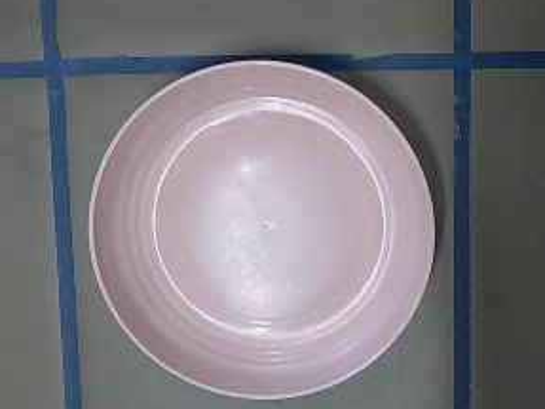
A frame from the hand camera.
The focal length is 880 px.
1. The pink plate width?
20.8 centimeters
